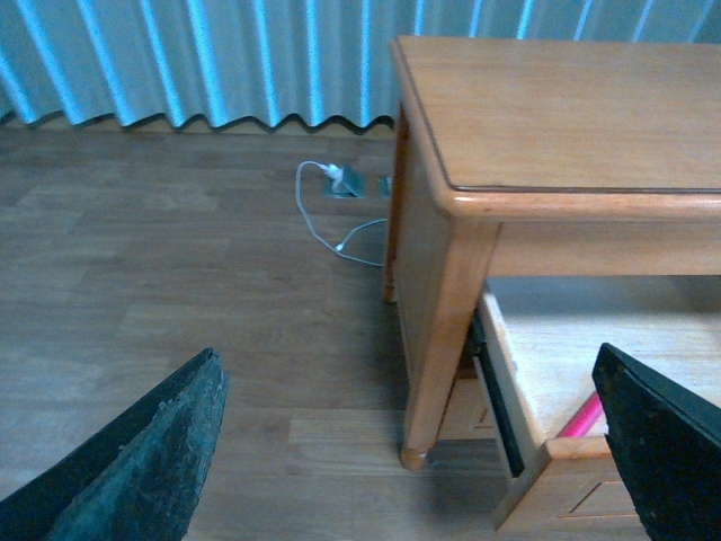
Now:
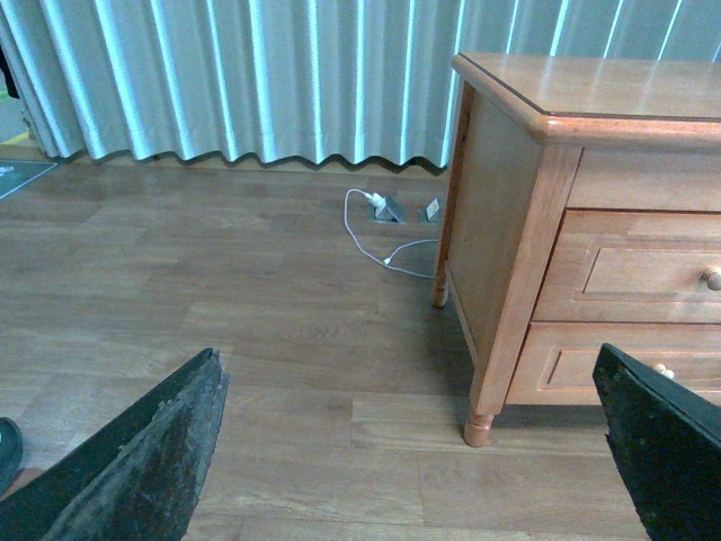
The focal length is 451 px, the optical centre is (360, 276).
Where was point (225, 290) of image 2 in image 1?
[165, 288]
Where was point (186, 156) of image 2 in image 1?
[126, 121]
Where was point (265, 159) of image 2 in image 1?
[214, 123]
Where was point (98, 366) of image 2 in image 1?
[24, 387]
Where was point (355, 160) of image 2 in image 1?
[313, 122]
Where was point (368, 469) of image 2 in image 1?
[302, 499]
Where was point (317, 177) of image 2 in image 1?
[273, 141]
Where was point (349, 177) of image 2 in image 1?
[308, 140]
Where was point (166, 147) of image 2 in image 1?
[105, 108]
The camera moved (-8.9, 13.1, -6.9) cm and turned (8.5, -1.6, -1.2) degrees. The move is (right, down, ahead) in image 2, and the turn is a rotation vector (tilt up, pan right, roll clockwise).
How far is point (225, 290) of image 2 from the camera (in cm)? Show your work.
Match in image 1: (165, 288)
Lens distortion: small
With the camera's turn undone = (165, 288) rotated by (-8.5, 1.6, 1.2) degrees = (176, 351)
Disparity in y = 351 - 290 = 61 px
Pixels from centre = 351 - 276 = 75 px
Depth = (focal length * move down - pixels from centre * move ahead) / disparity = (451 * 13.1 - 75 * (-6.9)) / 61 = (5908.1 - (-517.5)) / 61 = 6425.6 / 61 = 105.3 cm
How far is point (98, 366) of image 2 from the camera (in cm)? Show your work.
Match in image 1: (24, 387)
Lens distortion: small
With the camera's turn undone = (24, 387) rotated by (-8.5, 1.6, 1.2) degrees = (25, 451)
Disparity in y = 451 - 366 = 85 px
Pixels from centre = 451 - 276 = 175 px
Depth = (focal length * move down - pixels from centre * move ahead) / disparity = (451 * 13.1 - 175 * (-6.9)) / 85 = (5908.1 - (-1207.5)) / 85 = 7115.6 / 85 = 83.7 cm
